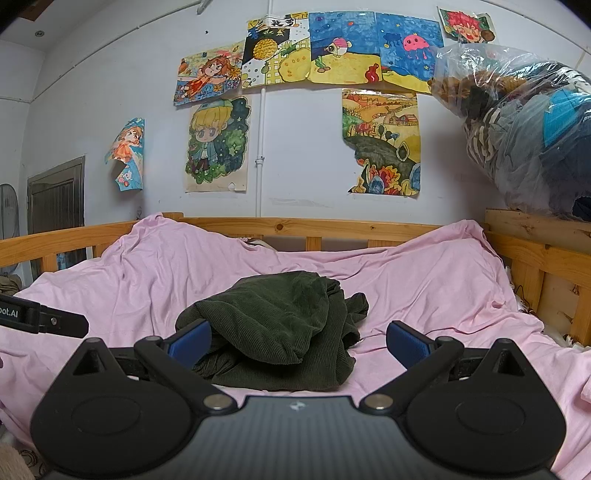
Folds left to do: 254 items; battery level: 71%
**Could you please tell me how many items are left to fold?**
254 items

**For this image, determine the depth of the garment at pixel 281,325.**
40.0cm

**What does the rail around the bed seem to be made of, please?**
It looks like wood.

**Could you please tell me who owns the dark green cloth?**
I'm sorry, but the photo doesn't show who owns it.

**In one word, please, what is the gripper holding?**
Nothing

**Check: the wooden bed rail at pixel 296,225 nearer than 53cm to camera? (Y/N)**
N

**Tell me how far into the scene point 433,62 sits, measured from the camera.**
72.3cm

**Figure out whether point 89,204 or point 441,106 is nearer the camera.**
point 441,106

